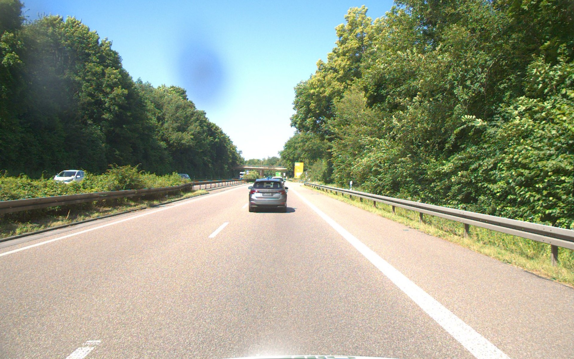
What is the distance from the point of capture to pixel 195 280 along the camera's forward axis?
7185 millimetres

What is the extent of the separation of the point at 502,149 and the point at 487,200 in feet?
6.27

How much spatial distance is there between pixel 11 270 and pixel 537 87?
12.7m

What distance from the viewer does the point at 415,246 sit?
10915 millimetres

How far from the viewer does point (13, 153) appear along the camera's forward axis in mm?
43860

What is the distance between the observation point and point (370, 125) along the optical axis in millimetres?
31068

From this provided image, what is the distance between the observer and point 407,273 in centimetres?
786

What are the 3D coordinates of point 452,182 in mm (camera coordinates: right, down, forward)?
(5561, 201, 16737)

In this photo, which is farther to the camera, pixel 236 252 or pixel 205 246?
pixel 205 246

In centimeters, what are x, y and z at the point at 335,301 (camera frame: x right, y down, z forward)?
(55, 147, 599)

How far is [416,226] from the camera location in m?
15.2

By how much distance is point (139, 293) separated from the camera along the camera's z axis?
6355mm

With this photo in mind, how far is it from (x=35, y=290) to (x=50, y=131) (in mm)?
50771

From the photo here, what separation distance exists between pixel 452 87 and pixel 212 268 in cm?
1168

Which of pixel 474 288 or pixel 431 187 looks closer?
pixel 474 288

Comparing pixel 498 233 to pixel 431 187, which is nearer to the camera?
pixel 498 233

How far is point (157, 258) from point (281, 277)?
299 cm

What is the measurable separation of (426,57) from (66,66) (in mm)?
62911

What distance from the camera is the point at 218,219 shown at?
56.8 feet

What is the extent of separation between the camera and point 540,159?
11.5 metres

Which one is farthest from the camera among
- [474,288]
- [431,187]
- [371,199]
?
[371,199]

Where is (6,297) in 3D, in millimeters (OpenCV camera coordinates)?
(-3652, 1474, 6178)

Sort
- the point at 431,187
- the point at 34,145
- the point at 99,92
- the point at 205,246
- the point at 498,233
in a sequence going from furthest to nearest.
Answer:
the point at 99,92 → the point at 34,145 → the point at 431,187 → the point at 498,233 → the point at 205,246
